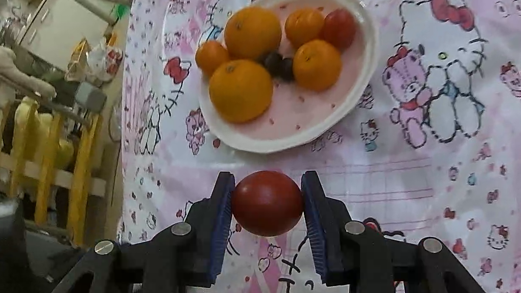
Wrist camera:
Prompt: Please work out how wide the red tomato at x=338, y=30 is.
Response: Width-wise, the red tomato at x=338, y=30 comes in at 31 mm.

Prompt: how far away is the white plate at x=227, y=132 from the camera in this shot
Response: The distance from the camera to the white plate at x=227, y=132 is 251 mm.

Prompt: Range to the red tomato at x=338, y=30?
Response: The estimated depth of the red tomato at x=338, y=30 from the camera is 223 mm.

